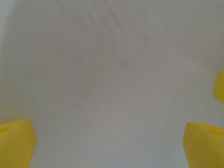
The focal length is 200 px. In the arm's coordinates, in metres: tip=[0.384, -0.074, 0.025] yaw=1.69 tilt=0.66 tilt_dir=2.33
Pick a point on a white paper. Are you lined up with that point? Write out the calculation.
White paper: pixel (117, 49)
Spot straight below the gripper: (93, 119)
Gap right in the image ~ 0.015 m
Gap up in the image ~ 0.038 m
Image right, in the arm's axes = (cos(yaw), sin(yaw)) = (cos(1.69), sin(1.69)) = (-0.119, 0.993)
Image up, in the arm's axes = (-sin(yaw), cos(yaw)) = (-0.993, -0.119)
Move = gap right * image right + gap up * image up = 0.015 * (-0.119, 0.993) + 0.038 * (-0.993, -0.119) = (-0.040, 0.010) m
Target = tip + move = (0.384, -0.074) + (-0.040, 0.010) = (0.344, -0.064) m
Length of the move = sqrt((-0.040)**2 + 0.010**2) = 0.041 m
Lined up (within 0.02 m)? 0.041 >= 0.02, so no
